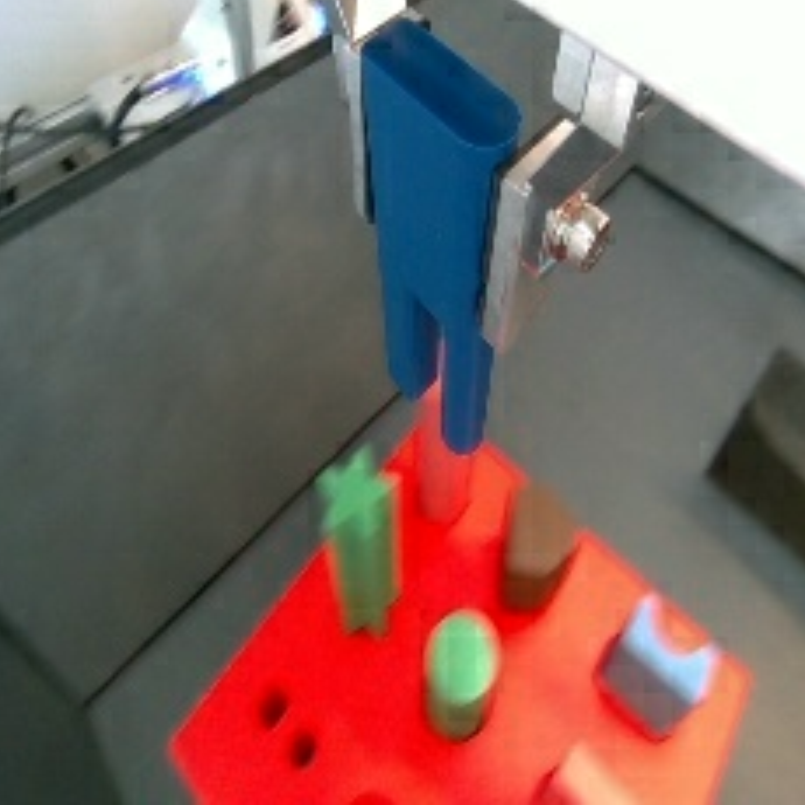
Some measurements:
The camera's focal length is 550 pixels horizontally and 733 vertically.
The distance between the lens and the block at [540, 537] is 12 inches.
